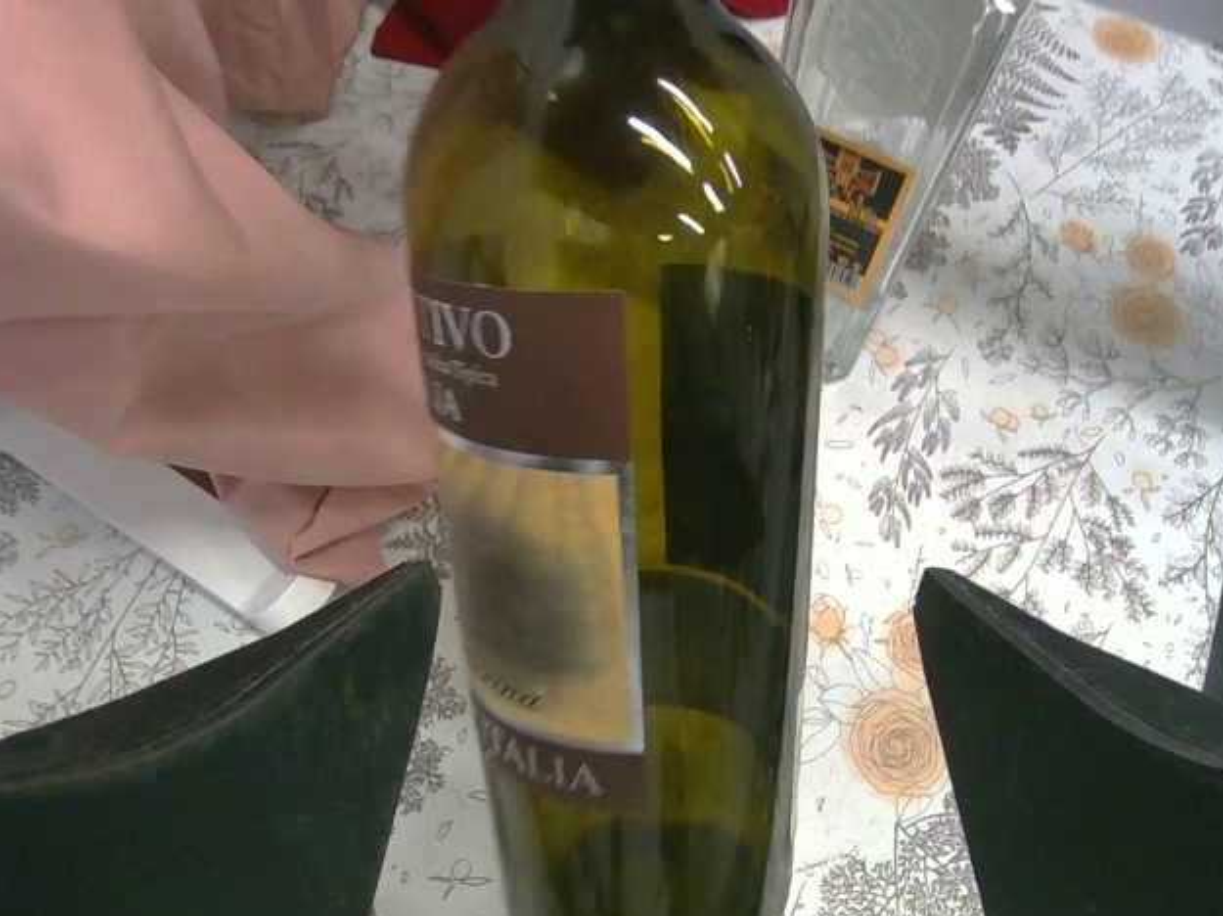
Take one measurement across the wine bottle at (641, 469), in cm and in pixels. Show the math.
Actual span ≈ 7.1 cm
Opposite edges: (441, 469), (813, 469)
Span in pixels = 813 - 441 = 372 px
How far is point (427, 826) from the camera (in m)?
0.300
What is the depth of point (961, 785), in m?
0.127
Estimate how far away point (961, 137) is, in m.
0.266
